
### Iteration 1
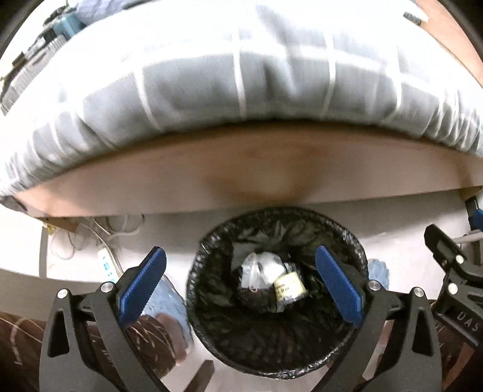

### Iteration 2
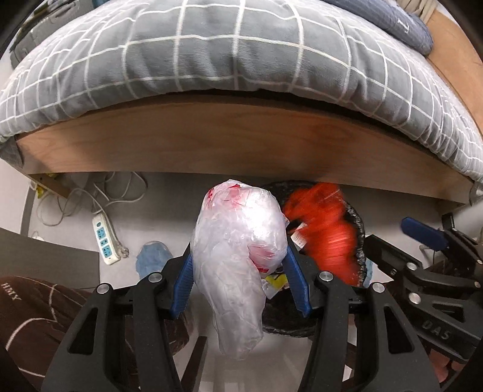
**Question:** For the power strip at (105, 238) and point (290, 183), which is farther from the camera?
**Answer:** The power strip at (105, 238)

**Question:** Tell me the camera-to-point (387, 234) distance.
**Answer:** 23.0 in

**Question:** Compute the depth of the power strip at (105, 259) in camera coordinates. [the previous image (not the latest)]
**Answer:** 19.8 in

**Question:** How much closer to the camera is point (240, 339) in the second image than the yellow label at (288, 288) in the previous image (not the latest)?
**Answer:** 12.7 in

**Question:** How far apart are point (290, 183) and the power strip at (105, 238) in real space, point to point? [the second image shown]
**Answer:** 22.4 in

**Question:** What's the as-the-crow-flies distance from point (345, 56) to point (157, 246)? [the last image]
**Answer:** 22.1 in

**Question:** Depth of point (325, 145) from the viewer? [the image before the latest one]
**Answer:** 5.6 in

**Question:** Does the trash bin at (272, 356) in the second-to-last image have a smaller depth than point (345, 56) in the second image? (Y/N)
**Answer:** N

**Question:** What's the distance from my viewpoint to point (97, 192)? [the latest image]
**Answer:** 21.0 in

